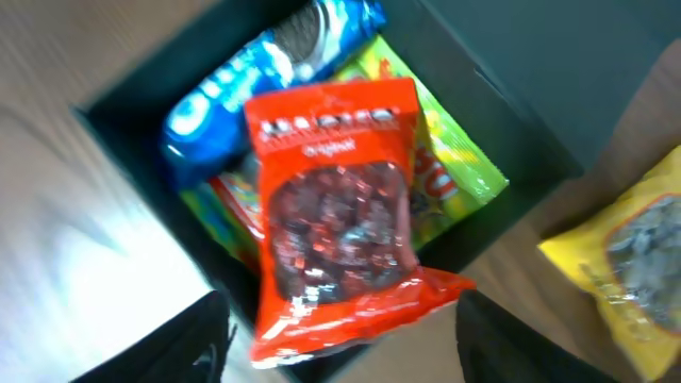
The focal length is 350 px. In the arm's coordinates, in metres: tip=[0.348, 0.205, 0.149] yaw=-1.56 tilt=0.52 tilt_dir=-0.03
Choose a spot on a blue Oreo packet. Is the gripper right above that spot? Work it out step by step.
Blue Oreo packet: pixel (294, 56)
Spot straight below the gripper: (334, 282)
Gap right in the picture ~ -0.026 m
Gap up in the picture ~ 0.130 m
Picture right, in the arm's axes = (cos(yaw), sin(yaw)) = (cos(-1.56), sin(-1.56)) = (0.011, -1.000)
Picture up, in the arm's axes = (-sin(yaw), cos(yaw)) = (1.000, 0.011)
Move = gap right * picture right + gap up * picture up = -0.026 * (0.011, -1.000) + 0.130 * (1.000, 0.011) = (0.130, 0.027) m
Target = tip + move = (0.348, 0.205) + (0.130, 0.027) = (0.478, 0.232) m
Length of the move = sqrt(0.130**2 + 0.027**2) = 0.133 m
Lined up (within 0.02 m)? 0.133 >= 0.02, so no
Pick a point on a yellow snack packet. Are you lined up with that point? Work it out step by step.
Yellow snack packet: pixel (615, 254)
Spot straight below the gripper: (334, 282)
Gap right in the picture ~ 0.188 m
Gap up in the picture ~ 0.004 m
Picture right, in the arm's axes = (cos(yaw), sin(yaw)) = (cos(-1.56), sin(-1.56)) = (0.011, -1.000)
Picture up, in the arm's axes = (-sin(yaw), cos(yaw)) = (1.000, 0.011)
Move = gap right * picture right + gap up * picture up = 0.188 * (0.011, -1.000) + 0.004 * (1.000, 0.011) = (0.006, -0.188) m
Target = tip + move = (0.348, 0.205) + (0.006, -0.188) = (0.354, 0.017) m
Length of the move = sqrt(0.006**2 + (-0.188)**2) = 0.188 m
Lined up (within 0.02 m)? 0.188 >= 0.02, so no
